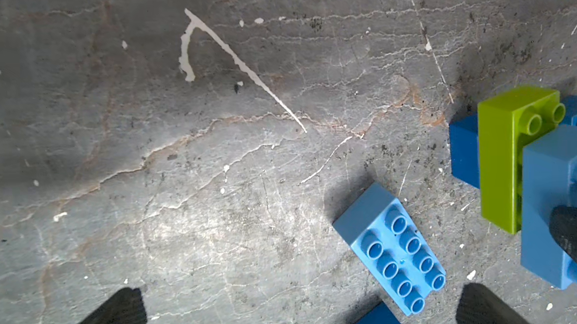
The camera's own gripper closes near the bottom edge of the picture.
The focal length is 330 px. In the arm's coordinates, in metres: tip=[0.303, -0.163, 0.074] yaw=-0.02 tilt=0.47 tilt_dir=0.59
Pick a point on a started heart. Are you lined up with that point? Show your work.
Started heart: at (493, 168)
Where the gripper would land: (248, 214)
Gap right in the picture ≈ 0.118 m
Gap up in the picture ≈ 0.014 m
Picture right, in the arm's axes = (cos(yaw), sin(yaw)) = (cos(-0.02), sin(-0.02)) = (1.000, -0.020)
Picture up, in the arm's axes = (-sin(yaw), cos(yaw)) = (0.020, 1.000)
Move = gap right × picture right + gap up × picture up = 0.118 × (1.000, -0.020) + 0.014 × (0.020, 1.000) = (0.118, 0.012) m
Target = tip + move = (0.303, -0.163) + (0.118, 0.012) = (0.421, -0.151) m
Length of the move = √(0.118² + 0.012²) = 0.119 m
Lined up (within 0.02 m)? 0.119 ≥ 0.02, so no
